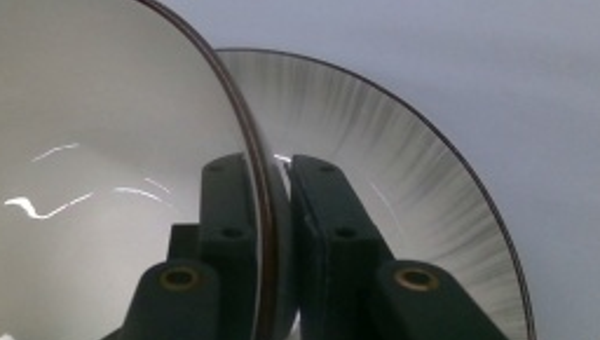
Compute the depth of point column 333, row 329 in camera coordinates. 7.5 centimetres
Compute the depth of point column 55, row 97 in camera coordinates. 11.9 centimetres
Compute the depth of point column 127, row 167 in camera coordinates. 13.7 centimetres
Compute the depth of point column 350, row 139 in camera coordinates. 18.1 centimetres
